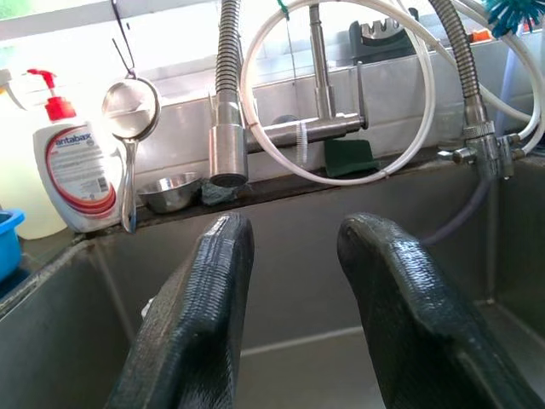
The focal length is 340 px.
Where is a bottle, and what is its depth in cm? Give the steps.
Pixel: (80, 161)
Edge pixels: (62, 97), (98, 229)
Apparent size = √((98 - 62)² + (229 - 97)²) = 137 px
Real size ≈ 16.3 cm
Distance from the camera = focal length · real size / apparent size = 340 · 16.3 / 137 = 40.5 cm
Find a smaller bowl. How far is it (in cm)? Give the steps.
Pixel: (173, 193)
Edge pixels: (145, 204), (201, 182)
Apparent size = √((201 - 145)² + (204 - 182)²) = 60 px
Real size ≈ 7.5 cm
Distance from the camera = focal length · real size / apparent size = 340 · 7.5 / 60 = 42.5 cm
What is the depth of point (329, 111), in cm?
41.7
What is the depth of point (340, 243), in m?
0.10
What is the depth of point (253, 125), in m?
0.40
